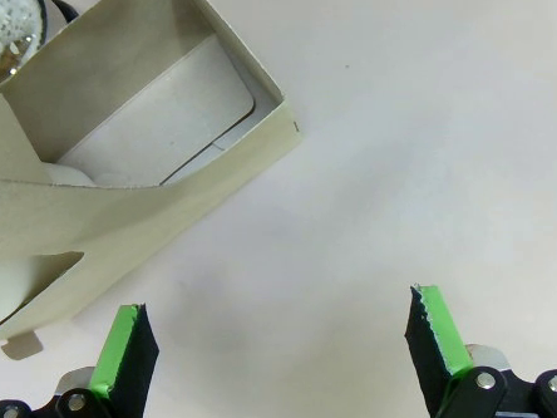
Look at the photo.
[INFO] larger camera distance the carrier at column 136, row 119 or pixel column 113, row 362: the carrier at column 136, row 119
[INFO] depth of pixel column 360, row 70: 24 centimeters
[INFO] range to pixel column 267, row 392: 24 centimeters
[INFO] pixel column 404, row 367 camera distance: 23 centimeters
